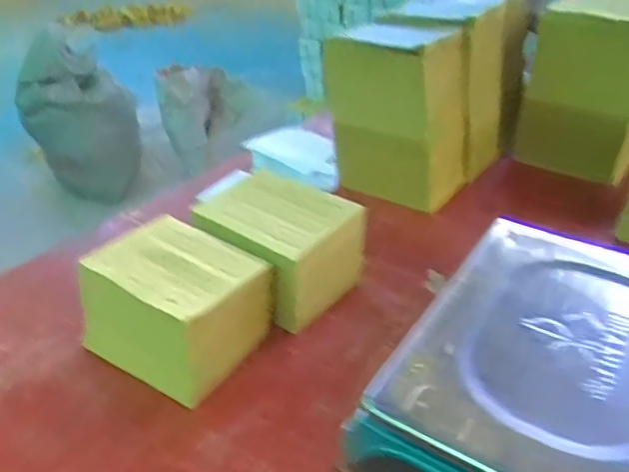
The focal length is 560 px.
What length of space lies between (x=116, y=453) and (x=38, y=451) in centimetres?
7.1

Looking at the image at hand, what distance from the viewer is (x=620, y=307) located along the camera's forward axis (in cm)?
47.9

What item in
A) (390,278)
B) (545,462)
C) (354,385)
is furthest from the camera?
(390,278)

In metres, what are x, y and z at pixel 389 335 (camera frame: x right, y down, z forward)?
(0.080, 0.106, 0.601)

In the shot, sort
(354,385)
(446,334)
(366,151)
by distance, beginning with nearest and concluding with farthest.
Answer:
(446,334) → (354,385) → (366,151)

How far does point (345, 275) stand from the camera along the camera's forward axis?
61.1 cm

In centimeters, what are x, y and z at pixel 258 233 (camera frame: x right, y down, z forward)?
(-5.9, -0.3, 58.5)

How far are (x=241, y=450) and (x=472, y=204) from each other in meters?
0.498

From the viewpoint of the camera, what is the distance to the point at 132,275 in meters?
0.537

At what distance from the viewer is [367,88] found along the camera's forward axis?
0.744m

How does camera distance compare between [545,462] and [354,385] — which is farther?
[354,385]

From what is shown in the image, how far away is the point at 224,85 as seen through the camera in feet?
7.716

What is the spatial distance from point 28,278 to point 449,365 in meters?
0.528

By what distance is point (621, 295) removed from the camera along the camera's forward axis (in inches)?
19.32

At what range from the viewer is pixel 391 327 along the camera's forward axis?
609 mm

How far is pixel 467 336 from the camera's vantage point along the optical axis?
453mm

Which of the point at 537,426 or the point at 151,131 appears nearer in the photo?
the point at 537,426

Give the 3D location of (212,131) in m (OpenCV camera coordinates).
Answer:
(-0.411, -0.419, 2.265)

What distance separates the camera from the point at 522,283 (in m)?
0.502

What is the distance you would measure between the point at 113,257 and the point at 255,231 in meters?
0.143

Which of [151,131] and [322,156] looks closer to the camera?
[322,156]

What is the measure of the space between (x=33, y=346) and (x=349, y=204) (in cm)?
36.7

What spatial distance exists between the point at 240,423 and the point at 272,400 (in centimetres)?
3.8
